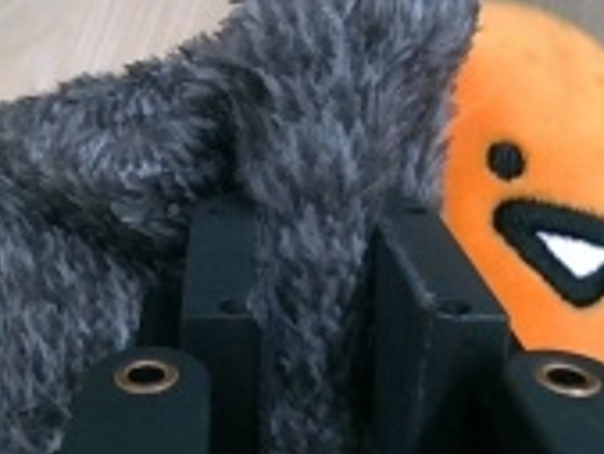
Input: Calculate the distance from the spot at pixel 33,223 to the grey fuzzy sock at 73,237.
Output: 0.6 cm
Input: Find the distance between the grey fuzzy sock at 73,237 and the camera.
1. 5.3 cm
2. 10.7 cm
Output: 2
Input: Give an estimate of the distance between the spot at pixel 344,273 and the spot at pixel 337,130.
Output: 1.7 cm
